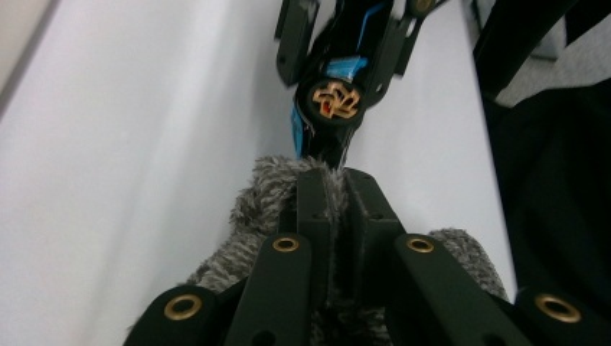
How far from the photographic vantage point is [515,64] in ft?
1.387

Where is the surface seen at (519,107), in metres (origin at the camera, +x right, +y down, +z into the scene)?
(0.237, -0.073, 0.345)

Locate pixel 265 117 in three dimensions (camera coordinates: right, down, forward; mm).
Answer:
(-25, -35, 195)

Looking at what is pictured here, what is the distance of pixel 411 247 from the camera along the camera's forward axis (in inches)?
2.70

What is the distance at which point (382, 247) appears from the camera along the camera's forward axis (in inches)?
2.96

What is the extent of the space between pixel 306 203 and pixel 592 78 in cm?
155.2

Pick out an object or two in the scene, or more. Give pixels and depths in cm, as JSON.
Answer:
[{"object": "fuzzy grey sock", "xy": [274, 195], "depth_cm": 9.4}]

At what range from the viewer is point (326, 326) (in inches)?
3.24

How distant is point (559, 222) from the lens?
24.6 cm

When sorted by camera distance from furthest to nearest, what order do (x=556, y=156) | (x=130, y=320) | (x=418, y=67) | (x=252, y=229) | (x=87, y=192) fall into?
(x=556, y=156) → (x=418, y=67) → (x=87, y=192) → (x=130, y=320) → (x=252, y=229)

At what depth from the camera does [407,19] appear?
0.418 ft

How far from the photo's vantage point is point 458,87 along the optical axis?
218 mm

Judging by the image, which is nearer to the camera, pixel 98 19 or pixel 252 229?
pixel 252 229

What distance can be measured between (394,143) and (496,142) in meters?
0.175

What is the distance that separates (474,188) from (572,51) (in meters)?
1.456

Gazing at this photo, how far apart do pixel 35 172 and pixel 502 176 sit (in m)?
0.348

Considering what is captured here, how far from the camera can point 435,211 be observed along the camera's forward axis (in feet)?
0.590

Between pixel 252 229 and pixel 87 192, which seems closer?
pixel 252 229
